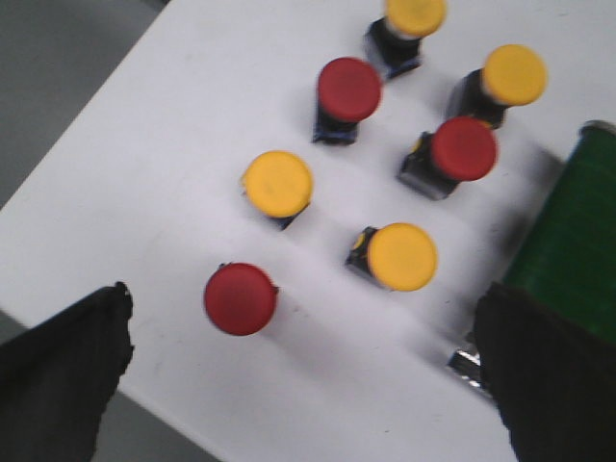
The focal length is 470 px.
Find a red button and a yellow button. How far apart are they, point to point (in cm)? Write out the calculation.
Red button: pixel (241, 294), depth ≈ 24.8 cm
Yellow button: pixel (276, 180), depth ≈ 25.8 cm
Difference in the image plane ≈ 6.3 cm
Depth difference = 25.8 - 24.8 = 1.0 cm
Straight-line distance = sqrt(difference in the image plane^2 + depth difference^2) = sqrt(6.3^2 + 1.0^2) = 6.4 cm
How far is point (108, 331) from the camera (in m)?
0.096
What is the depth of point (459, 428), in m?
0.321
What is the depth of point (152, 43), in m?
0.338
